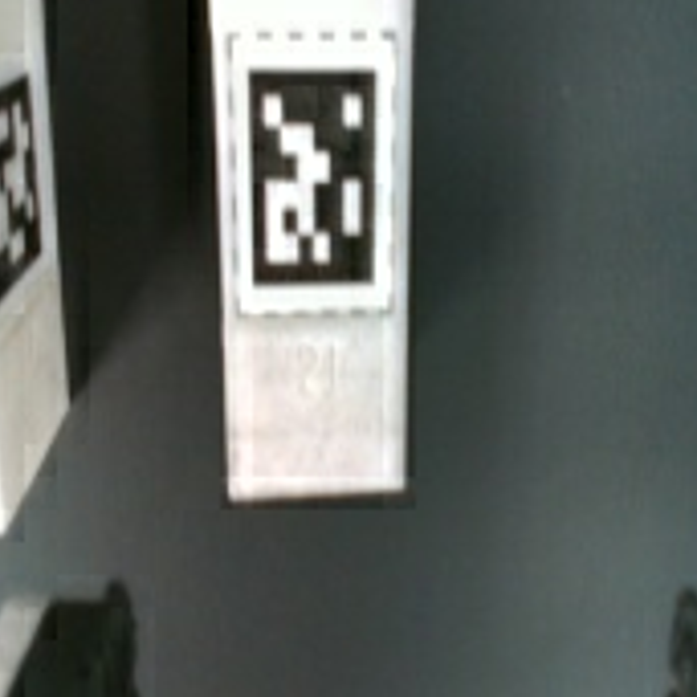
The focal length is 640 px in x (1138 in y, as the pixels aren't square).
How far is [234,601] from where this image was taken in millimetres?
151

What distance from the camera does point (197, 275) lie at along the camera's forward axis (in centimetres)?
13.5

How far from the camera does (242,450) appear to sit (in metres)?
0.11

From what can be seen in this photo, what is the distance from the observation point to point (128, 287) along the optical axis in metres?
0.14

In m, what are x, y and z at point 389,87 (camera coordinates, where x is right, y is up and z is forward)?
(0.006, 0.023, 0.098)

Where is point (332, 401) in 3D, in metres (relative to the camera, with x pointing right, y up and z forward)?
(-0.003, -0.005, 0.108)

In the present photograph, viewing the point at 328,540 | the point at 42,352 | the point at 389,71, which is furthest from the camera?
the point at 328,540

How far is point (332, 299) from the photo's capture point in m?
0.10

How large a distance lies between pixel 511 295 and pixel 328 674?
2.63 inches

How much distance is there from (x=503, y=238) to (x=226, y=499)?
0.07m

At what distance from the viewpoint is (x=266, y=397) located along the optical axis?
10.8cm

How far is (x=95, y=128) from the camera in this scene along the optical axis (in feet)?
0.42

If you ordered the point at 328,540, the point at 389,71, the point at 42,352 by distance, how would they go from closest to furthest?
the point at 389,71, the point at 42,352, the point at 328,540

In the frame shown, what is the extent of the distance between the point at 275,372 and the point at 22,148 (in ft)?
0.17

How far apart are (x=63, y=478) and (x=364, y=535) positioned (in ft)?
0.22

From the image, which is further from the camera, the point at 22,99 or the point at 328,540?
the point at 328,540

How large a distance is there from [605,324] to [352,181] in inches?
2.74

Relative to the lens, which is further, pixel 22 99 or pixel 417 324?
pixel 417 324

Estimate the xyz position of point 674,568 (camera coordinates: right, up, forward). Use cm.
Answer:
(7.8, -2.9, 15.4)

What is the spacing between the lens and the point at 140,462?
0.470 ft

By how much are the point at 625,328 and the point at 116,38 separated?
112 millimetres

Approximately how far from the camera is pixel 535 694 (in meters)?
0.16

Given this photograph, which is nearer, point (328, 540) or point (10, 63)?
point (10, 63)
